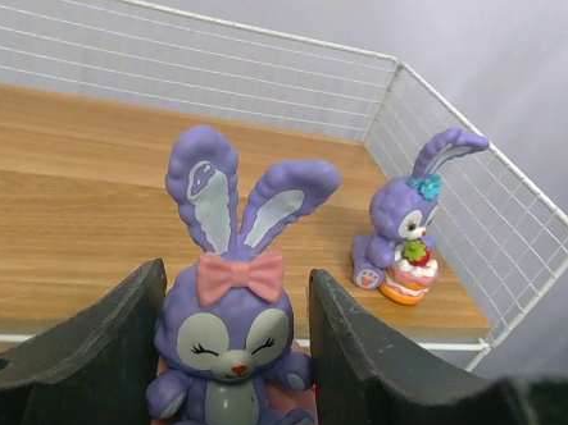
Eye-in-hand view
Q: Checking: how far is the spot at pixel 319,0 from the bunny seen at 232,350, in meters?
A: That's roughly 0.428 meters.
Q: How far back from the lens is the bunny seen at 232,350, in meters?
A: The bunny seen at 232,350 sits about 0.117 meters away.
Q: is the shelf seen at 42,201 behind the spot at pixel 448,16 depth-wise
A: no
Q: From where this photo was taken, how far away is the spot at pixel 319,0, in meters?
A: Close to 0.474 meters.
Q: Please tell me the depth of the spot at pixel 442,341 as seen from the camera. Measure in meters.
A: Depth: 0.259 meters.
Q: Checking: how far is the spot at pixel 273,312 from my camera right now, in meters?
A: Its depth is about 0.121 meters.
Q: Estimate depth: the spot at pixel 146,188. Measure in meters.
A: Close to 0.267 meters.
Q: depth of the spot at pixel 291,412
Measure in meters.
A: Roughly 0.125 meters.
